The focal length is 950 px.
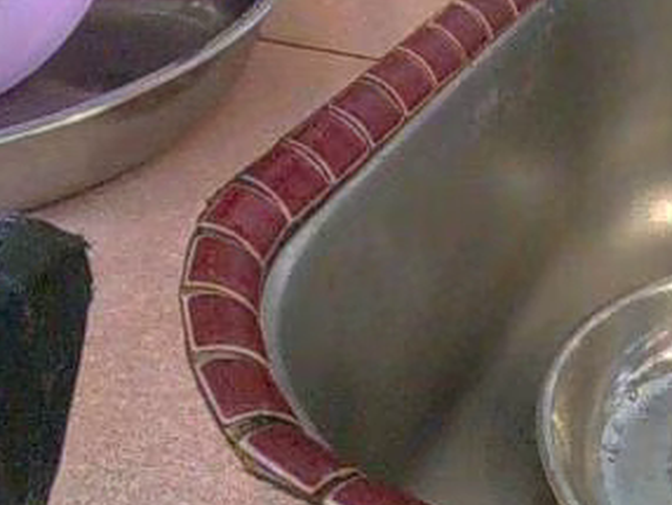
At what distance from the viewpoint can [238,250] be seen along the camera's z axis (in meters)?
0.22

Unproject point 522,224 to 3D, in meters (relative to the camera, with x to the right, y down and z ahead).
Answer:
(0.069, -0.011, 0.353)

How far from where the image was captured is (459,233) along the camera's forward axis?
314 millimetres

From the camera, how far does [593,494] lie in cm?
32.7

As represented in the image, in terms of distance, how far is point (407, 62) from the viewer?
28.3 centimetres

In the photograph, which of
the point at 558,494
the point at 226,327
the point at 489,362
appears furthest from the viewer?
the point at 489,362

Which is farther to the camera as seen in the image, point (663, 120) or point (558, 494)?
point (663, 120)

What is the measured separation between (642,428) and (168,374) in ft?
0.71

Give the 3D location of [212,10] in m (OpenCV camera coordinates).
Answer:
(-0.040, -0.079, 0.304)

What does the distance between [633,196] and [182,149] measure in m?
0.22

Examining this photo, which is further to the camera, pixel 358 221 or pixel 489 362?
pixel 489 362

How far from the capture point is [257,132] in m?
0.25

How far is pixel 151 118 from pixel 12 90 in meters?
0.07

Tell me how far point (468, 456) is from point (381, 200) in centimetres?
12.0

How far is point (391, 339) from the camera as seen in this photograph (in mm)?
290

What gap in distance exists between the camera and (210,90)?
239 millimetres

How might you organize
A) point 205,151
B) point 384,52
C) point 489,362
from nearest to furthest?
point 205,151
point 384,52
point 489,362

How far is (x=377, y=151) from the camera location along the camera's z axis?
0.867 feet

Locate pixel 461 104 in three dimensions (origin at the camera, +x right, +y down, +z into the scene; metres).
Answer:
(0.039, -0.047, 0.296)

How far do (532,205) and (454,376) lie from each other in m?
0.07

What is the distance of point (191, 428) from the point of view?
16.9 cm

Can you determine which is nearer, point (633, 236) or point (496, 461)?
point (496, 461)

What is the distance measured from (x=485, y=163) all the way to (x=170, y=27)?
114 mm
